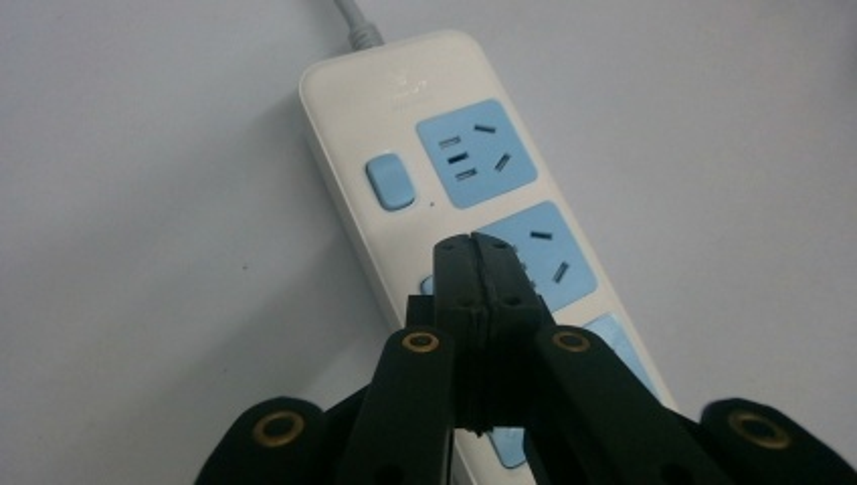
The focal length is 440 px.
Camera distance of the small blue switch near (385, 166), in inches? 5.7 in.
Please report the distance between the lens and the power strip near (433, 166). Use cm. 14.8 cm.
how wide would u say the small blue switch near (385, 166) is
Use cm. 1.1 cm.
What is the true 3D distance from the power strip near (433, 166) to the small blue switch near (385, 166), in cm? 1.7 cm.
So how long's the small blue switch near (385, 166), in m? 0.018 m.
